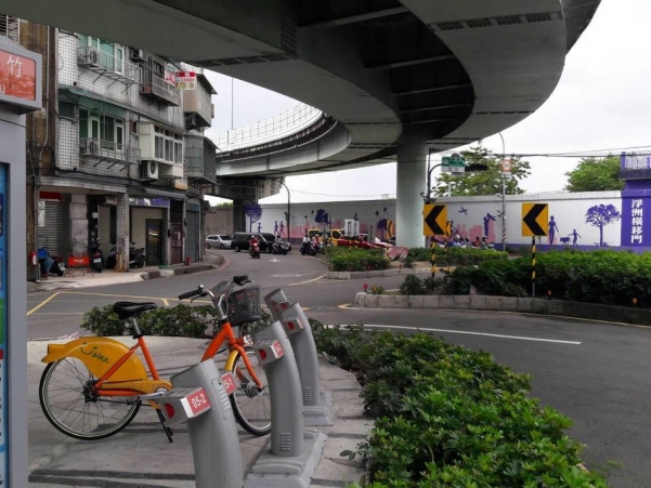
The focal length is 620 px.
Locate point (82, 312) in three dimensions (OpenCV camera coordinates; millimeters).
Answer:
(-5451, 1533, 13737)

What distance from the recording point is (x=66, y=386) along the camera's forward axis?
502 centimetres

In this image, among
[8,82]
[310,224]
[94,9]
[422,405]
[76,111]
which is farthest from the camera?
[310,224]

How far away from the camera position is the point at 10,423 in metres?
2.94

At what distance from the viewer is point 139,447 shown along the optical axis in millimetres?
4642

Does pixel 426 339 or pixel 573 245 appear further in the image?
pixel 573 245

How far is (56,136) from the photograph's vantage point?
861 inches

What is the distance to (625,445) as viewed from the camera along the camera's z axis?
537 centimetres

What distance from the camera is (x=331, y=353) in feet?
24.2

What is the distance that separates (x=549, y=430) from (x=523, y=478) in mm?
810

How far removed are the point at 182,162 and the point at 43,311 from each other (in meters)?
18.0

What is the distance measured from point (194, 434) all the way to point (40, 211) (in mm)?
22350

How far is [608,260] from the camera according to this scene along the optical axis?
13705mm

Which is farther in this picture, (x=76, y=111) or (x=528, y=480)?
(x=76, y=111)

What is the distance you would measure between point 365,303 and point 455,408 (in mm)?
10940

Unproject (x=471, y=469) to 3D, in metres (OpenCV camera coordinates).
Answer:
(0.76, 1.17, 3.26)

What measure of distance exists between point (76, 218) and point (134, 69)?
22.3 ft

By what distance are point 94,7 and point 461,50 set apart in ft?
23.1

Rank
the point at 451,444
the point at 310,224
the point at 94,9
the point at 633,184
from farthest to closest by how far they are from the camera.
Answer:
the point at 310,224 → the point at 633,184 → the point at 94,9 → the point at 451,444

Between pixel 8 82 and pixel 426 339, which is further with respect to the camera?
pixel 426 339

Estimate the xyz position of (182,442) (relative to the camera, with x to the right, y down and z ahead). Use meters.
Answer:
(-1.11, 1.53, 4.76)

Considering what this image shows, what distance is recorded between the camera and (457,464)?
11.0ft

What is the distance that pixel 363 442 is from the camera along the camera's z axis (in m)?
4.54
